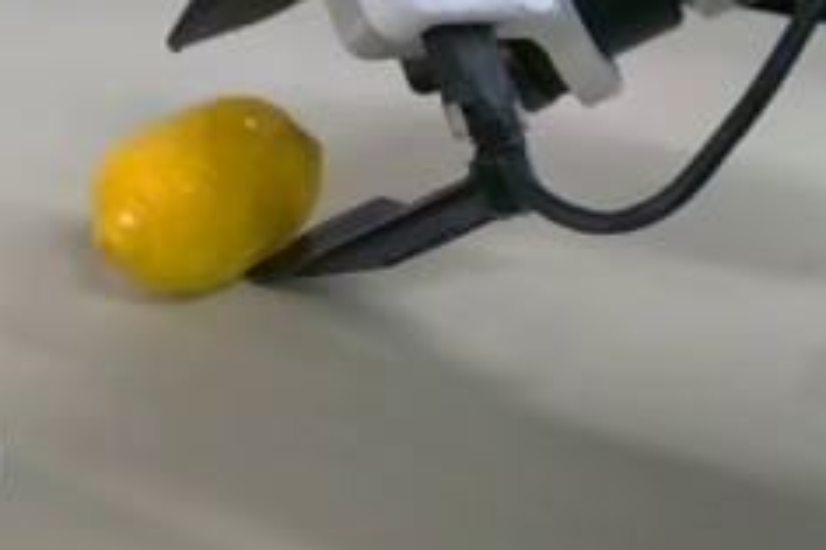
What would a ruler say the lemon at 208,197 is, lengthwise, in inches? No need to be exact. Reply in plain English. In real life, the lemon at 208,197 is about 3 inches long.
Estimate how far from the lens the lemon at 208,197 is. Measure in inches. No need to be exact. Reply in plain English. From where the picture was taken, the lemon at 208,197 is about 15 inches away.
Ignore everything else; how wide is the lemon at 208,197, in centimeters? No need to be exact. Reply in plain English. The breadth of the lemon at 208,197 is about 5 centimeters.
